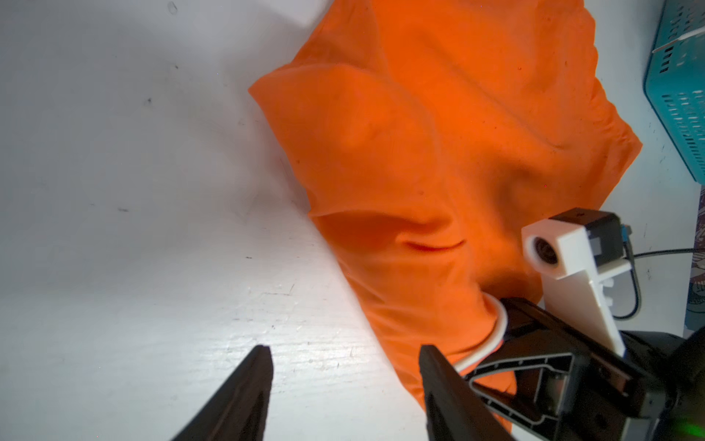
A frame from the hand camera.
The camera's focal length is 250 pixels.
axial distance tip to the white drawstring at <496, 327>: 0.046 metres
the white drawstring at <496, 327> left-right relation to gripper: Right
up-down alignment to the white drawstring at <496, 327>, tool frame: Down by 0.040 metres
